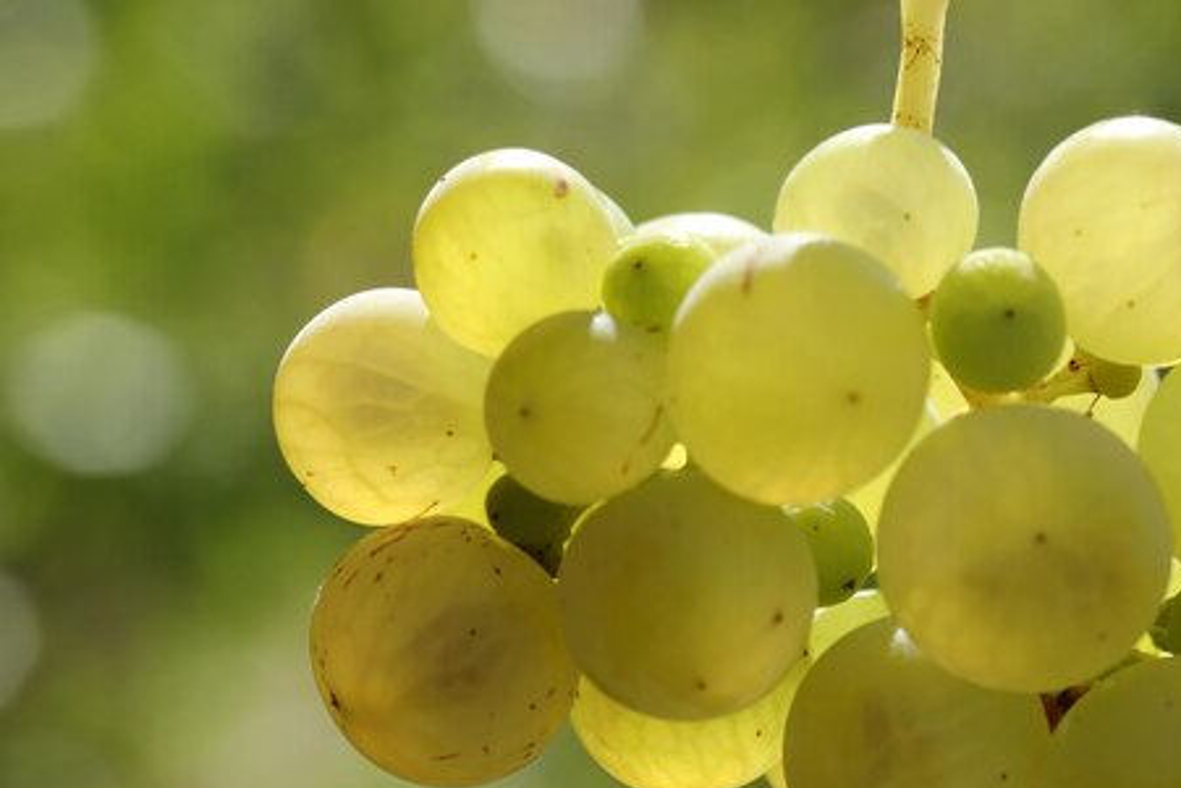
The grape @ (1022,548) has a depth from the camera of 156 mm.
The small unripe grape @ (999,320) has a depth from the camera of 162 mm.
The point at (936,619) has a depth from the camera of 157 mm.
